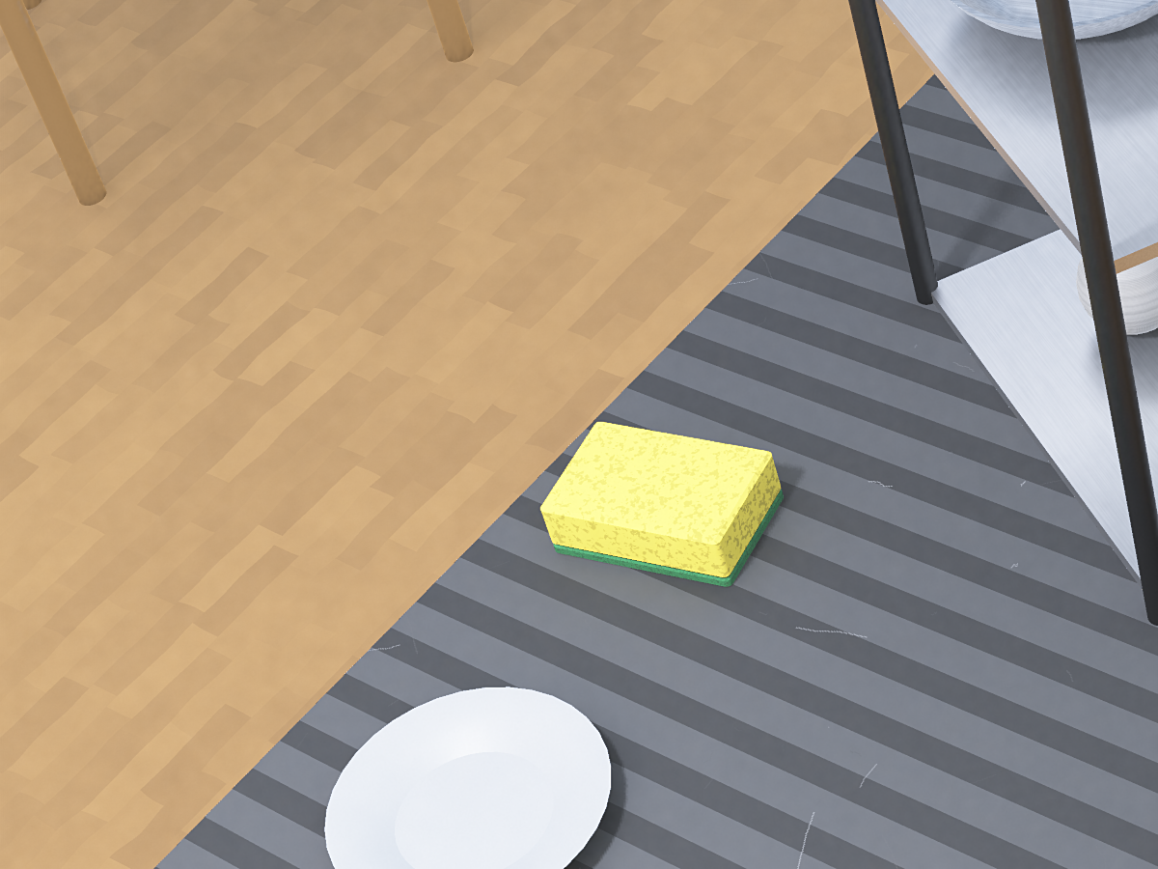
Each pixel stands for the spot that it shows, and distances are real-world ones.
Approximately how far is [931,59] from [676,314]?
121.2 centimetres

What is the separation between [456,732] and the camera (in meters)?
1.59

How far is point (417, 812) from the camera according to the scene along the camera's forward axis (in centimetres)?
156.3

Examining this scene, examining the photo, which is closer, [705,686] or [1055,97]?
[1055,97]

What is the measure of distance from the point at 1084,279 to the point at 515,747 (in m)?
0.38

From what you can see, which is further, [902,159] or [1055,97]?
[902,159]

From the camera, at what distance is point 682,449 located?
5.452ft

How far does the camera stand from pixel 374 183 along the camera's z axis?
2983mm

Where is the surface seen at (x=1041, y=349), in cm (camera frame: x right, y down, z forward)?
(24.4, -4.5, 168.9)

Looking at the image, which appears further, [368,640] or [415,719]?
[368,640]

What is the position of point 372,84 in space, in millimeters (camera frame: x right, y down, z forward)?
(-201, -339, 3102)

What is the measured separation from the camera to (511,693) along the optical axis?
1589 millimetres

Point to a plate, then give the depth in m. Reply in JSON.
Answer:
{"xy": [472, 786], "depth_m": 1.567}

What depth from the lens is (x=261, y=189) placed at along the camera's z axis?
3020 millimetres

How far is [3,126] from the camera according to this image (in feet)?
10.52

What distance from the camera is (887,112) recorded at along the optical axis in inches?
65.39

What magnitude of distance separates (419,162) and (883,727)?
1.54 metres

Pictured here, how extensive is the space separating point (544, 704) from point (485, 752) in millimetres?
38
